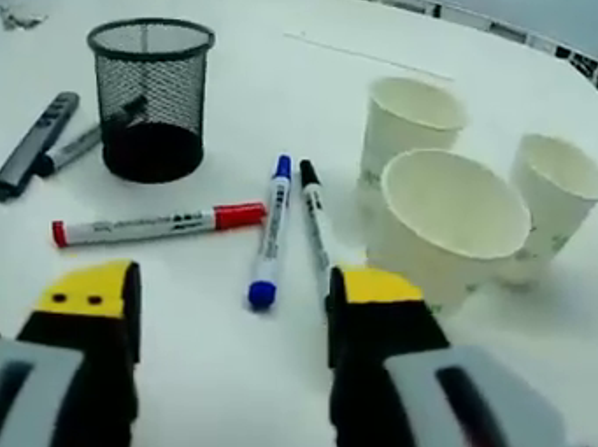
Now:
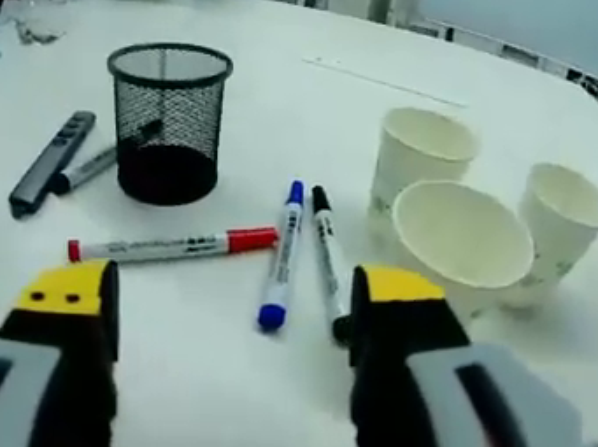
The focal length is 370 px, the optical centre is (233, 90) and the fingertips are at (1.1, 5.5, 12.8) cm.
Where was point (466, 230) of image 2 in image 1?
[457, 199]
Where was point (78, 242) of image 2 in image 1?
[62, 223]
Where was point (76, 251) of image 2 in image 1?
[60, 232]
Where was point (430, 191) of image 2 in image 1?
[419, 159]
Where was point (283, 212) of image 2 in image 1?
[270, 187]
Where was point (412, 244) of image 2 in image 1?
[403, 214]
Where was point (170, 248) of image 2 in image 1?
[156, 225]
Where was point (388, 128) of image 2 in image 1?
[375, 99]
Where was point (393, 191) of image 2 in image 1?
[382, 162]
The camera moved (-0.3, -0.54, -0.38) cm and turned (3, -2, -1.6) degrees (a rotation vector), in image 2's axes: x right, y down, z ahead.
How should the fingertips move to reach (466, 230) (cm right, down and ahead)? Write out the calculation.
In image 1: (457, 199)
Lens distortion: too large to triangulate
Depth by eye ≈ 15.7 cm
Right of the camera ≈ 12.3 cm
Down from the camera ≈ 7.4 cm
From the fingertips = (right, down, depth) - fingertips = (12.3, 7.4, 15.7) - (1.1, 5.5, 12.8) = (11.2, 1.9, 2.9) cm
Between the fingers? no
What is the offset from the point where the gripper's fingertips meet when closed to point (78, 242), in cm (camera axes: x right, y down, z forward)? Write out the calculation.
In image 1: (62, 223)
Lens distortion: too large to triangulate
Depth by eye ≈ 19.3 cm
Right of the camera ≈ -9.3 cm
Down from the camera ≈ 9.1 cm
From the fingertips = (right, down, depth) - fingertips = (-9.3, 9.1, 19.3) - (1.1, 5.5, 12.8) = (-10.4, 3.6, 6.5) cm
Between the fingers? no
